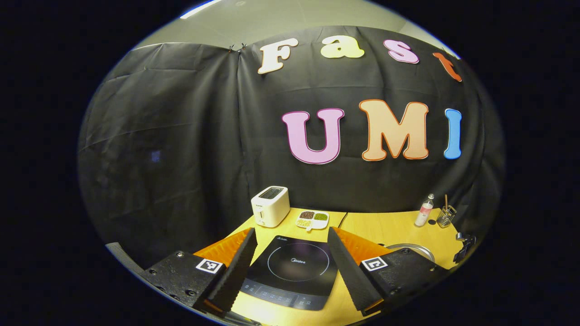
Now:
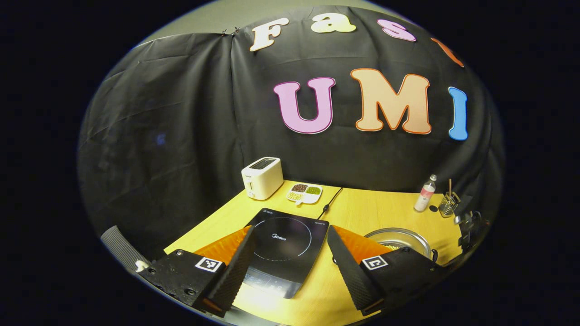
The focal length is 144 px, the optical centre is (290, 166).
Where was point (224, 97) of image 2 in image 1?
[230, 122]
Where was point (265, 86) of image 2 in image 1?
[273, 113]
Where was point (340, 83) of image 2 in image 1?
[348, 114]
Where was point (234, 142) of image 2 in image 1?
[239, 169]
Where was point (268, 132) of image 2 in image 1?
[276, 161]
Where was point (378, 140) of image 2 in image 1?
[381, 168]
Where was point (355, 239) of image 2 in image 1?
on the gripper
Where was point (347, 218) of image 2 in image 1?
hidden
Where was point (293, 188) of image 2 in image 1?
[301, 215]
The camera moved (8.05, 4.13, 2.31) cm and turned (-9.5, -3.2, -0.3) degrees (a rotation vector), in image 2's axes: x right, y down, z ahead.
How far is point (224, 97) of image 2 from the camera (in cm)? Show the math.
Same point in image 1: (230, 122)
Lens distortion: too large to triangulate
Estimated depth: about 68.5 cm
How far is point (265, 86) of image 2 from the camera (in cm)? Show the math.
Same point in image 1: (273, 113)
Lens distortion: too large to triangulate
Estimated depth: about 61.9 cm
